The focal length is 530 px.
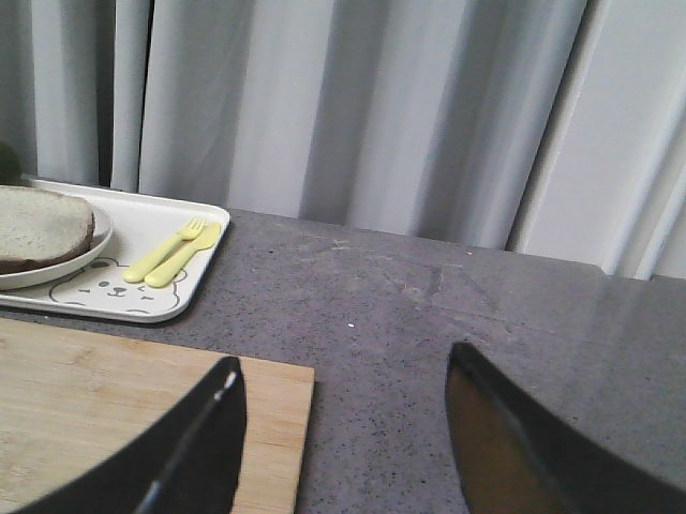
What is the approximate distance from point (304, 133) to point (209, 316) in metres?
0.312

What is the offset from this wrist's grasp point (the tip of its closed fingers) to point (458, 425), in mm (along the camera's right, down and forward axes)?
(20, 4, -12)

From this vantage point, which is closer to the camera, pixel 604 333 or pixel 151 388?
pixel 151 388

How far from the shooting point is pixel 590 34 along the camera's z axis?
0.629 metres

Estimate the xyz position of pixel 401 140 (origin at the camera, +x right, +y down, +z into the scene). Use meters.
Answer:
(0.083, -0.140, 0.709)

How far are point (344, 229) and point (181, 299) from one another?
0.281 metres

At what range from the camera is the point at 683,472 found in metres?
0.405

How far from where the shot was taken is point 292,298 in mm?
543

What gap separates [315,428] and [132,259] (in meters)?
0.287

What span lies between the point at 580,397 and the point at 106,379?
38.9 centimetres

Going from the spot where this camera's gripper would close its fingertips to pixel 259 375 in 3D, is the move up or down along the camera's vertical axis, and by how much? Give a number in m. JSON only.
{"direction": "down", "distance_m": 0.068}

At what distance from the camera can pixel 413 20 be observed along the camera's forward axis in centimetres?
64.9

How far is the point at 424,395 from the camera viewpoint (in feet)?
1.437

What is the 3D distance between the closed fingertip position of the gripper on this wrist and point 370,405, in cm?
31.6

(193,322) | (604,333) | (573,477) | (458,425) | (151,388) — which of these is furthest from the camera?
(604,333)

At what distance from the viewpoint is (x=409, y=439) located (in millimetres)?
392

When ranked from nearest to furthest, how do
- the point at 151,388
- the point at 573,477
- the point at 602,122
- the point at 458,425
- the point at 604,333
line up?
the point at 573,477, the point at 458,425, the point at 151,388, the point at 604,333, the point at 602,122

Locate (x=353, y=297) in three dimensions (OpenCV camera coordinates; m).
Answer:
(0.014, 0.056, 0.562)

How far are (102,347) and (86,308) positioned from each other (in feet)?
0.227

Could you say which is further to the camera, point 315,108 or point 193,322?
point 315,108

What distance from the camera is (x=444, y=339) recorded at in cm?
51.8

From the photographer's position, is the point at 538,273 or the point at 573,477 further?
the point at 538,273

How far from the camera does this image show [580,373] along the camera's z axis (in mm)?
502

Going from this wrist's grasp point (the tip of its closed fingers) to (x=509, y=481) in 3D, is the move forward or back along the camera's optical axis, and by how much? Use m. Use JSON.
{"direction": "back", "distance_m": 0.040}

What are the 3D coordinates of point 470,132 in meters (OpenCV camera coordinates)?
(0.175, -0.151, 0.712)

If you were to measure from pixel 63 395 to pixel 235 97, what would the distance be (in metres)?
0.462

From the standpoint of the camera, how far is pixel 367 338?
497mm
